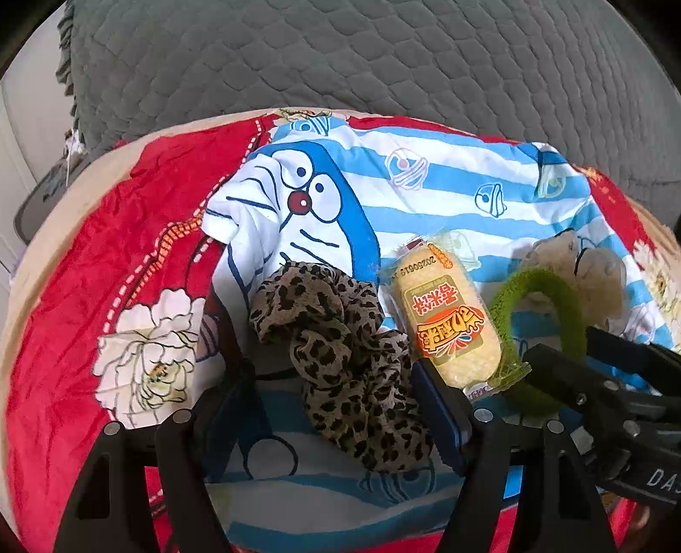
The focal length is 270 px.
| the spot at pixel <499, 419>-the spot at pixel <436, 106> closer to camera | The spot at pixel <499, 419>. |
| 3D dist the spot at pixel <328, 390> to the spot at pixel <455, 332> | 6.6cm. |
| the spot at pixel <240, 149> distance to camera | 23.5cm. |
| camera range to the spot at pixel <455, 332> | 11.8cm. |
